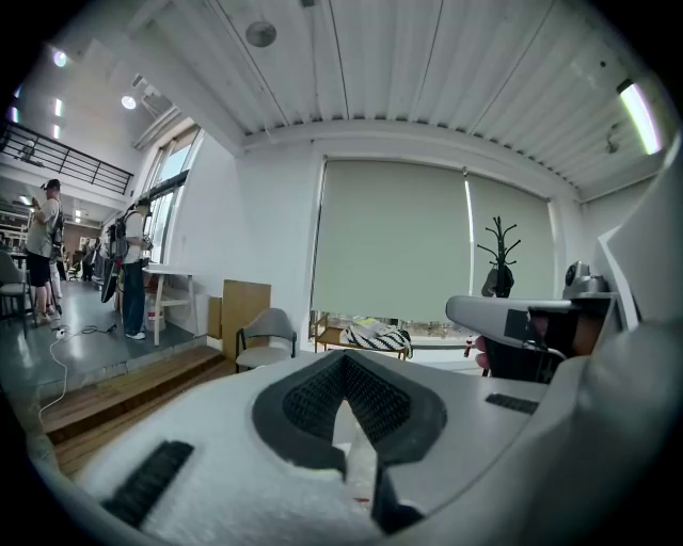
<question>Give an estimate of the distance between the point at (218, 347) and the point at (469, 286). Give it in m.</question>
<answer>Roughly 2.9 meters.</answer>
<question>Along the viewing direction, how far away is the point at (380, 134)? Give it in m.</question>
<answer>I'd estimate 1.4 meters.</answer>
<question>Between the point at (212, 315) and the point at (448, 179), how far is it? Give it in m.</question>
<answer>It comes to 3.2 meters.</answer>
